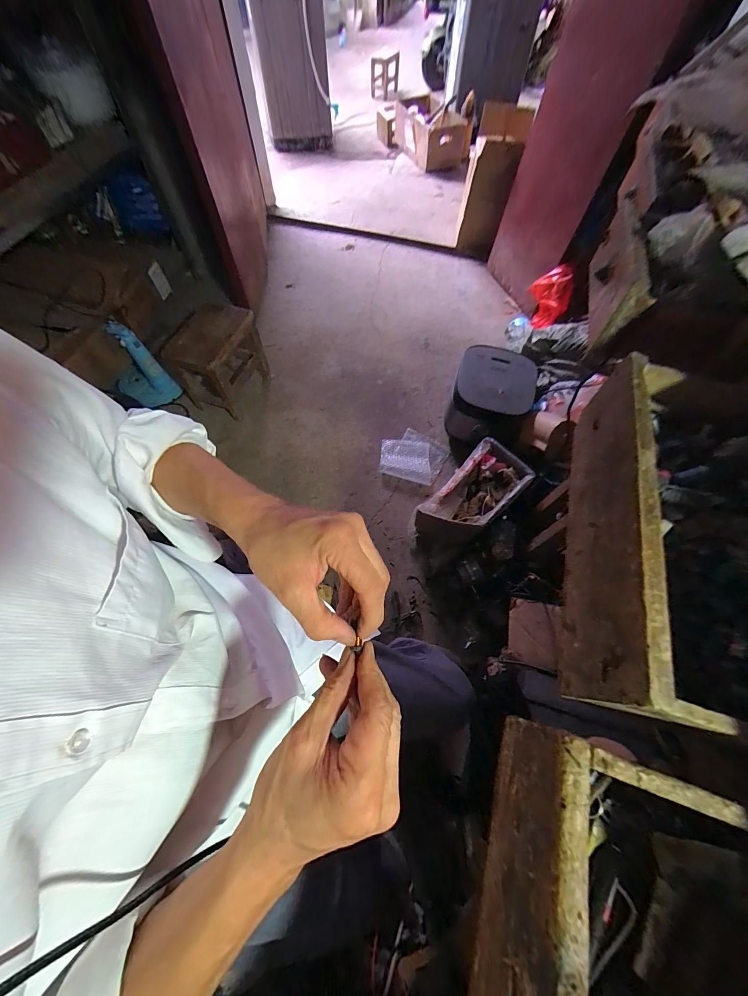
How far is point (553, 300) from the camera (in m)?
1.356
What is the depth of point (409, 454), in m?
1.208
